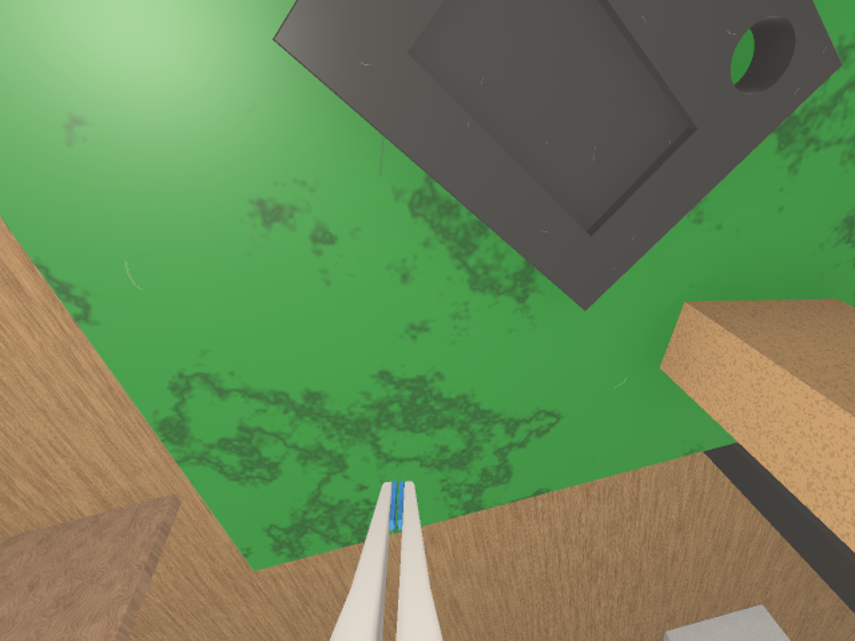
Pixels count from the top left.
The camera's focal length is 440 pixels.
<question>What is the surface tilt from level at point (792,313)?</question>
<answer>90°</answer>
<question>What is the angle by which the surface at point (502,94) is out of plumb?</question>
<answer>90°</answer>
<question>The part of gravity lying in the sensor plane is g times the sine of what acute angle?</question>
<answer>31°</answer>
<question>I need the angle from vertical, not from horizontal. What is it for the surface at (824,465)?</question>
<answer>0°</answer>
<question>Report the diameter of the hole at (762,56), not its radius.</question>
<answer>0.023 m</answer>
